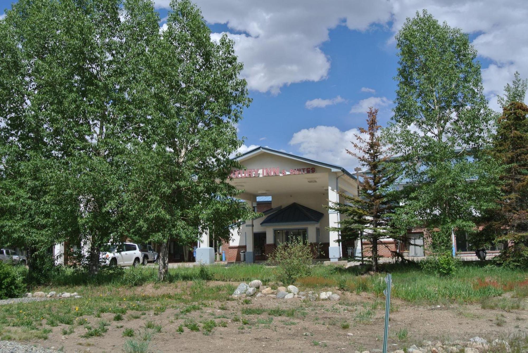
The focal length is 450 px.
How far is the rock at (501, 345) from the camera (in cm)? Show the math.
Edge pixels: (490, 345), (509, 346)
Real size ≈ 31.3 cm
Apparent size = √((509 − 490)² + (346 − 345)²) = 19 px
Depth = focal length × real size / apparent size = 450 × 31.3 / 19 = 741.3 cm
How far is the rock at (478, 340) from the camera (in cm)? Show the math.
Edge pixels: (470, 338), (487, 342)
Real size ≈ 30.0 cm
Apparent size = √((487 − 470)² + (342 − 338)²) = 17 px
Depth = focal length × real size / apparent size = 450 × 30.0 / 17 = 794.1 cm
